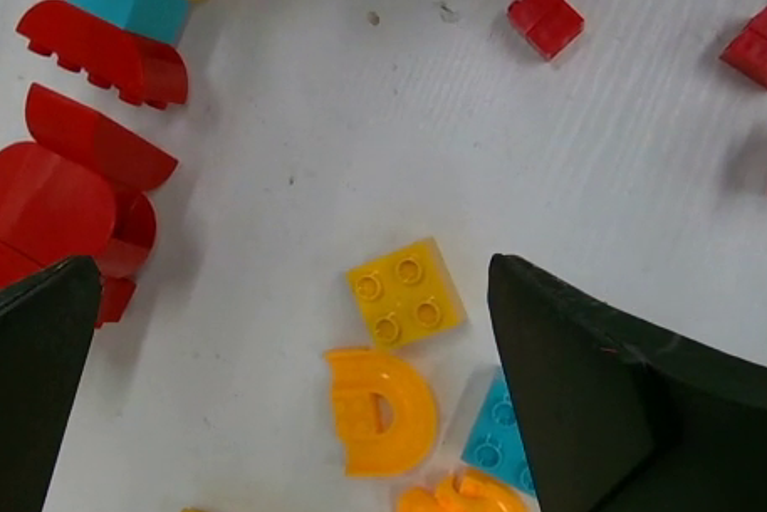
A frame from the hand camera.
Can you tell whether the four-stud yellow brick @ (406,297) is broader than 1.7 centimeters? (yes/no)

yes

